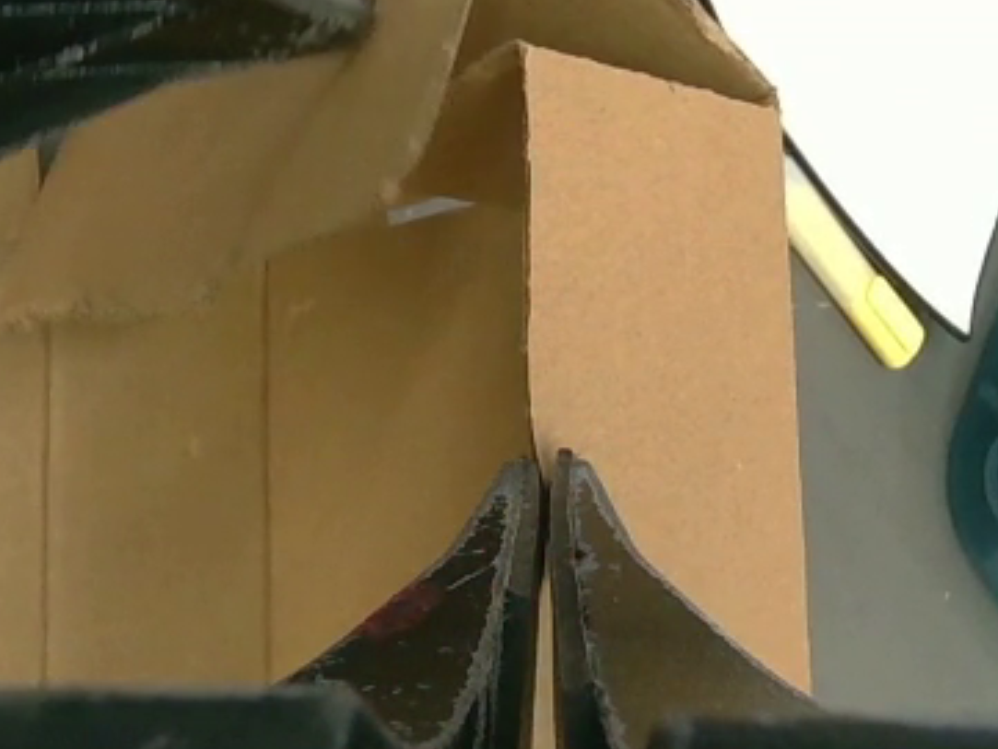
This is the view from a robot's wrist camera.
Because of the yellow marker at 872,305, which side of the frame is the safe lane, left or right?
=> left
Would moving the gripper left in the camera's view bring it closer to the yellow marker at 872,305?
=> no
